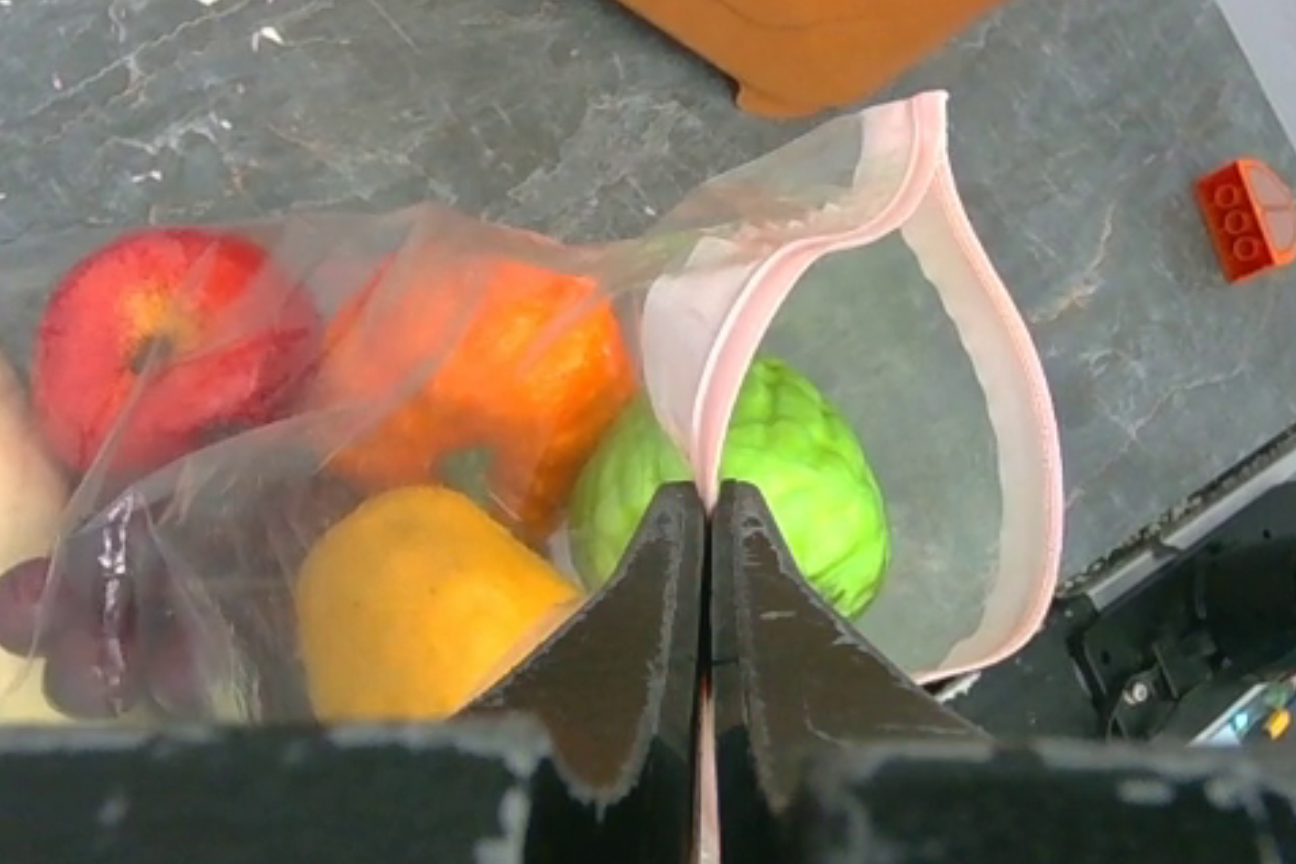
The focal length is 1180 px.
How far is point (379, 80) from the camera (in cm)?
44.7
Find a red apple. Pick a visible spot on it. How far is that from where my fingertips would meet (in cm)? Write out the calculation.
Where the fingertips would meet: pixel (709, 512), depth ≈ 14.9 cm
Red apple: pixel (183, 327), depth ≈ 33.1 cm
Ahead = object depth − fingertip depth = 33.1 − 14.9 = 18.2 cm
Right of the fingertips ≈ -15.1 cm
Down from the fingertips ≈ -2.9 cm
Total distance = √(ahead² + right² + down²) = √(18.2² + (-15.1)² + (-2.9)²) = 23.8 cm
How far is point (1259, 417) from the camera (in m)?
0.646
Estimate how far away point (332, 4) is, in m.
0.447
